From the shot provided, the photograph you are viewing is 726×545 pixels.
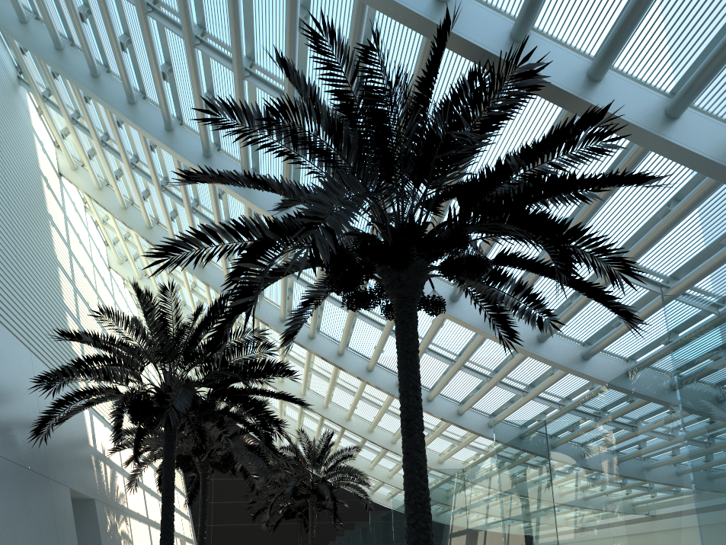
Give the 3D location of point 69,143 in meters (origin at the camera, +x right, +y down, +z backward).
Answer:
(-8.43, -3.62, -20.08)

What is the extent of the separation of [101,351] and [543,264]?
53.2ft

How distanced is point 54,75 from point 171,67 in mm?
4895

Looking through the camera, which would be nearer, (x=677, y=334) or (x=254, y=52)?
(x=677, y=334)

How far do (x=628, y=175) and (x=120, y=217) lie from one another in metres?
16.8

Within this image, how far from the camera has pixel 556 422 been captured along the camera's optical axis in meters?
5.87

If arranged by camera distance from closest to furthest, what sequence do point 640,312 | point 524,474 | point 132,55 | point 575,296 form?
point 524,474 < point 640,312 < point 575,296 < point 132,55

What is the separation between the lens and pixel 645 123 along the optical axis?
7.77 metres

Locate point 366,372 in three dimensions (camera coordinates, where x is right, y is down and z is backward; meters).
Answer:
(0.11, 2.83, -18.82)

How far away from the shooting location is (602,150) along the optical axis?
7115 mm

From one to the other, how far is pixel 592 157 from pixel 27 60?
15.1 m

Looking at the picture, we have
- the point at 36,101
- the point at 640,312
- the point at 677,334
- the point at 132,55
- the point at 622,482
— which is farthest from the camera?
the point at 36,101

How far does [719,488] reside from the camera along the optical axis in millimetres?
3100

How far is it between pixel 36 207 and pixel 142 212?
3.24 m

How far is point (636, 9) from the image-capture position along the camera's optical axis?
7.08m

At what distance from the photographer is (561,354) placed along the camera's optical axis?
13138 millimetres

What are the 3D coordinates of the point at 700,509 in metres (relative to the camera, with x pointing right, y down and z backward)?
(1.62, 1.12, -3.04)

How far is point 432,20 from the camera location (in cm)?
799

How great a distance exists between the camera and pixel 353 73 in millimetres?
7099

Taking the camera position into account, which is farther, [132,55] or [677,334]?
[132,55]

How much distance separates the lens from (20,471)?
33.8 ft

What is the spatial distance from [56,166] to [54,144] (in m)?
0.91
